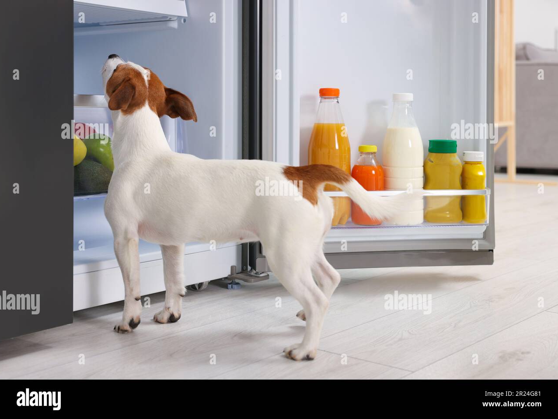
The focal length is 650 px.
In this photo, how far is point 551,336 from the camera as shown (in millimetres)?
1321

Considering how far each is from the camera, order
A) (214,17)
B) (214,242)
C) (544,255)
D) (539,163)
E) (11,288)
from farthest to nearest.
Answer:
(539,163), (544,255), (214,17), (214,242), (11,288)

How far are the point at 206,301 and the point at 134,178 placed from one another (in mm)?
452

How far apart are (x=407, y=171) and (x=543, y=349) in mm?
597

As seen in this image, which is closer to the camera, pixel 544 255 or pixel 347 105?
pixel 347 105

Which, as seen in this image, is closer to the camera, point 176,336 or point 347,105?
point 176,336

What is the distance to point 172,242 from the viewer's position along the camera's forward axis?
127 cm

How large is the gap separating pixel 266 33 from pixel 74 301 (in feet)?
2.52

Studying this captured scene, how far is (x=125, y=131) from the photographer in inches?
51.2

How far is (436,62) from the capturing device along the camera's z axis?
177 cm

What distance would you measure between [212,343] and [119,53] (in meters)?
0.88

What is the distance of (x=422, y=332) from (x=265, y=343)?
328mm

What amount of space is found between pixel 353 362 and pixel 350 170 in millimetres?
641

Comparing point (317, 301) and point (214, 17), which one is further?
point (214, 17)

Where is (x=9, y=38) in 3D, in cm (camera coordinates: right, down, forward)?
(-45, -29, 110)

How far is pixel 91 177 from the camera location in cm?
153

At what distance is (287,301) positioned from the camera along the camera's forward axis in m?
1.61

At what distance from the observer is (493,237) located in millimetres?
1725

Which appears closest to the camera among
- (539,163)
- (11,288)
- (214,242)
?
(11,288)

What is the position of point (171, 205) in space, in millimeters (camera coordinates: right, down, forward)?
(-201, -7, 1225)

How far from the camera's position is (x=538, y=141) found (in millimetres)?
4680

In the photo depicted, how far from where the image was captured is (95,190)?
5.03 feet

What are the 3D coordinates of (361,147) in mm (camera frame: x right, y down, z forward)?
(210, -158, 1663)
